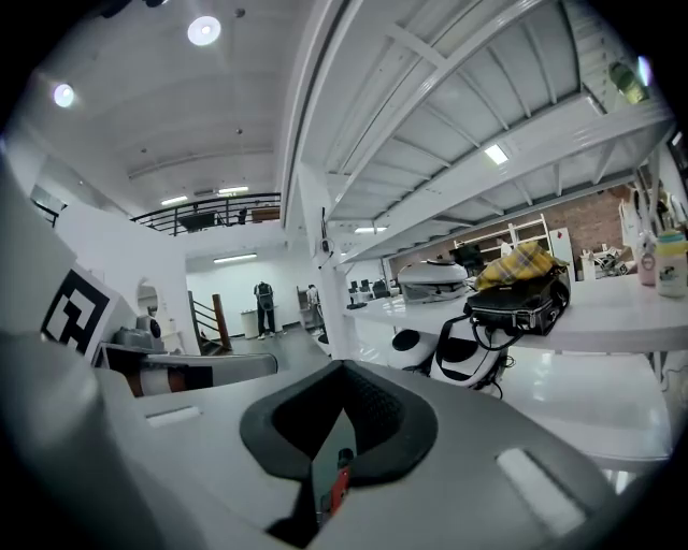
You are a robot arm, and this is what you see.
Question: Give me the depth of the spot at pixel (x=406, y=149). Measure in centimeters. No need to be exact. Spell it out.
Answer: Sixty-nine centimetres

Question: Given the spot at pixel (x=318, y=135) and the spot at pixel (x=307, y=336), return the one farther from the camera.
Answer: The spot at pixel (x=307, y=336)

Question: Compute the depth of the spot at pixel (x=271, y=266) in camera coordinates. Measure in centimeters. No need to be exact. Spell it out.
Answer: Four hundred thirty-one centimetres

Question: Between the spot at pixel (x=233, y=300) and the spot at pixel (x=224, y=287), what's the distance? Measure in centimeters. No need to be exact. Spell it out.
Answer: Forty-three centimetres

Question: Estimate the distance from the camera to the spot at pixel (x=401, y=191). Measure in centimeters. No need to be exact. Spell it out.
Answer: One hundred sixteen centimetres

